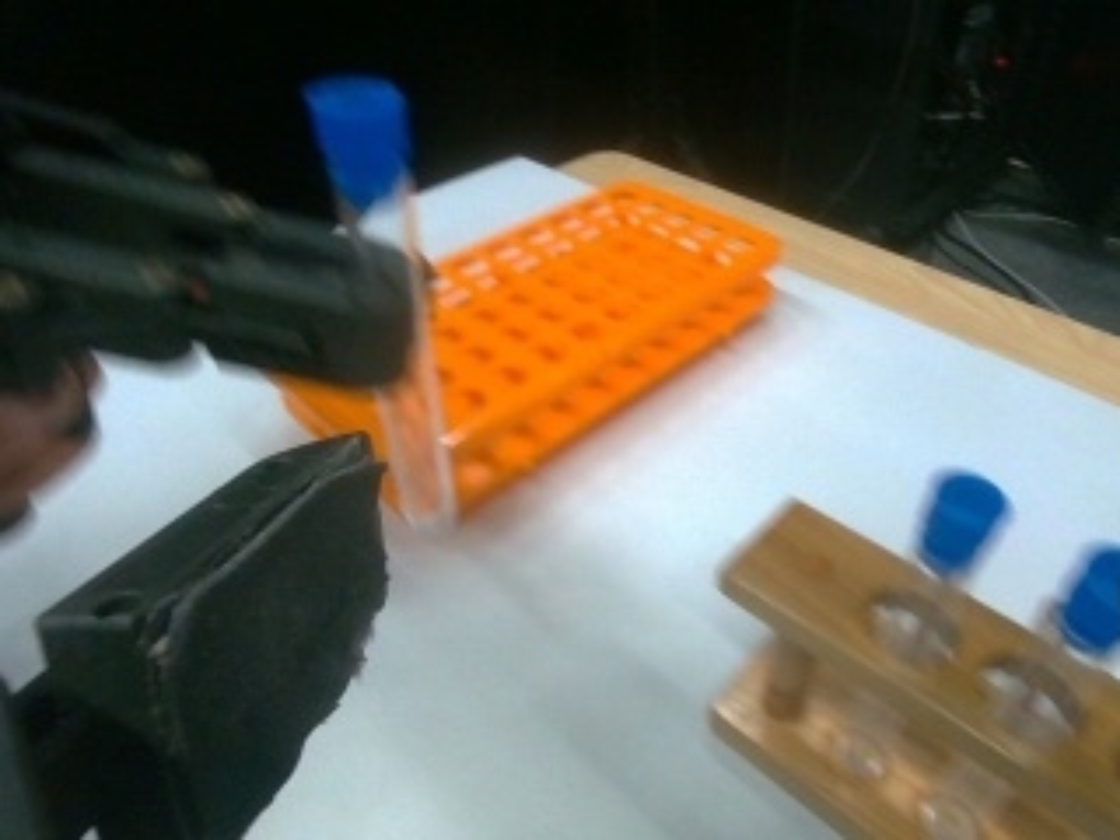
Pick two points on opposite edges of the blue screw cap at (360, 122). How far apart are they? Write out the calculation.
Physical span ≈ 2.2 cm
Edges: (348, 78), (381, 193)
Span in the image = √((381 − 348)² + (193 − 78)²) = 120 px
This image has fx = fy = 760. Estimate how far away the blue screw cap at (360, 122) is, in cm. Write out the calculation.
Distance = focal length × physical span ÷ span in the image = 760 × 2.2 ÷ 120 = 13.9 cm
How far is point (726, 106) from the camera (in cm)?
160.3
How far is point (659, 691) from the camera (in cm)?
26.4
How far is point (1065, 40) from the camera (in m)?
1.70
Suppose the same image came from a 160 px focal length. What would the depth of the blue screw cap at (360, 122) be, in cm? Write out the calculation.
Distance = focal length × physical span ÷ span in the image = 160 × 2.2 ÷ 120 = 2.9 cm
